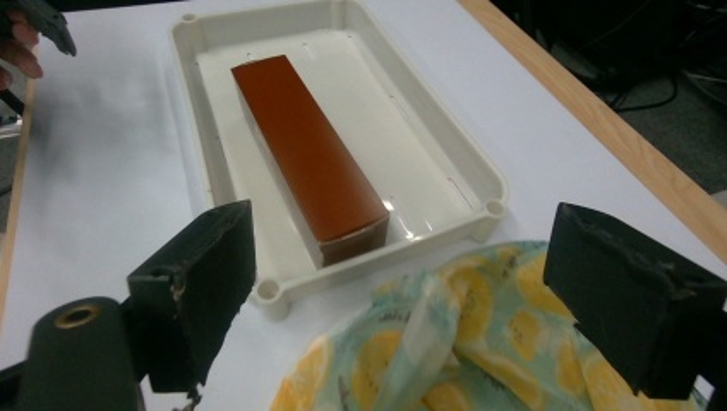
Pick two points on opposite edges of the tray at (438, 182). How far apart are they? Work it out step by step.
Physical span ≈ 20.7 cm
Opposite edges: (201, 179), (430, 91)
Span in pixels = sqrt((430 - 201)^2 + (179 - 91)^2) = 245 px
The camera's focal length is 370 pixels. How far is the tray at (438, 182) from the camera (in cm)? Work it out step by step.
Distance from the camera = focal length * physical span / span in pixels = 370 * 20.7 / 245 = 31.3 cm
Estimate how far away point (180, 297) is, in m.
0.06
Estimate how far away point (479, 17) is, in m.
0.51
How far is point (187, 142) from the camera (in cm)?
33.1
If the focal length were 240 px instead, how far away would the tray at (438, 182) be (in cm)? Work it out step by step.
Distance from the camera = focal length * physical span / span in pixels = 240 * 20.7 / 245 = 20.3 cm
